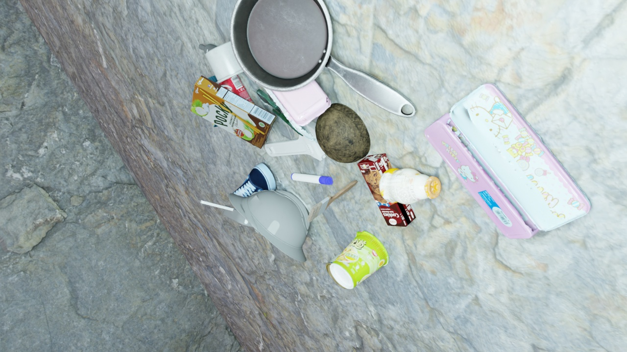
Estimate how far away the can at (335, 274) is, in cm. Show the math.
Edges: (326, 263), (347, 288)
Actual size ≈ 8.5 cm
Size in pixels = √((347 - 326)² + (288 - 263)²) = 33 px
Focal length ≈ 450 px
Depth = focal length · actual size / size in pixels = 450 · 8.5 / 33 = 115.9 cm
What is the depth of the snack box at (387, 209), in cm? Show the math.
Edges: (369, 155), (405, 226)
Actual size ≈ 15.1 cm
Size in pixels = √((405 - 369)² + (226 - 155)²) = 80 px
Depth = focal length · actual size / size in pixels = 450 · 15.1 / 80 = 84.9 cm
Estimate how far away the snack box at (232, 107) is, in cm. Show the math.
Edges: (193, 92), (268, 133)
Actual size ≈ 19.6 cm
Size in pixels = √((268 - 193)² + (133 - 92)²) = 85 px
Depth = focal length · actual size / size in pixels = 450 · 19.6 / 85 = 103.8 cm
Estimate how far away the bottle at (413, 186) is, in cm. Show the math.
Edges: (378, 186), (441, 186)
Actual size ≈ 10.6 cm
Size in pixels = 441 - 378 = 63 px
Depth = focal length · actual size / size in pixels = 450 · 10.6 / 63 = 75.7 cm
